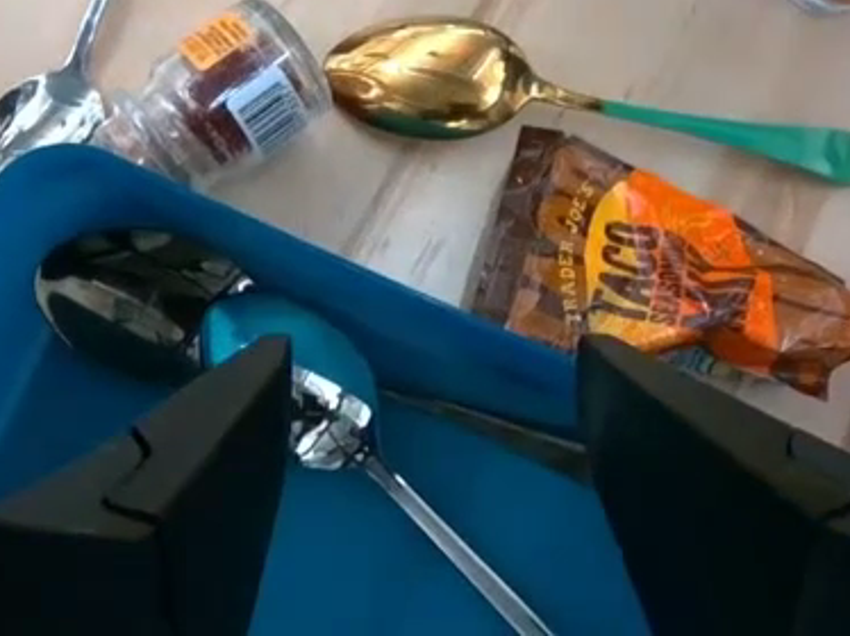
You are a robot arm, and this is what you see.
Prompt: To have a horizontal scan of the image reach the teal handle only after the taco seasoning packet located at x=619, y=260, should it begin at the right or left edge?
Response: left

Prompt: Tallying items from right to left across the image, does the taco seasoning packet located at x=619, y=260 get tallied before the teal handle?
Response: no

